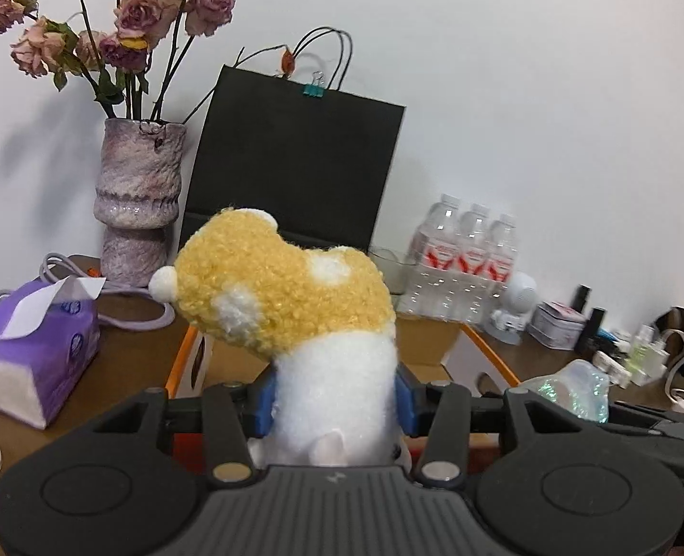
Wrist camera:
(1) What is the depth value of the point at [389, 147]? Measure in centimetres.
Solution: It's about 44.5 cm away.
(2) Work out how far the point at [494, 60] is from the camera's viewpoint. Measure in centimetres.
Solution: 52.0 cm, roughly.
(3) What's the z-distance of the point at [64, 428] from the camera? Measure in centimetres.
Solution: Its depth is about 21.3 cm.
(4) Could you figure out which of the point at [285, 444] and the point at [155, 378] is farther away?
Solution: The point at [155, 378] is farther.
(5) Find the distance between the point at [564, 65] and the camera. Measure in centimetres.
Solution: It's 52.9 cm away.
